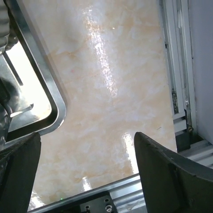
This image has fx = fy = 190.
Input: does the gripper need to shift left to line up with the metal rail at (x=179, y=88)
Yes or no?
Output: no
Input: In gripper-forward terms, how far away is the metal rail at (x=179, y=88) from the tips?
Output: Roughly 149 mm ahead of the tips.
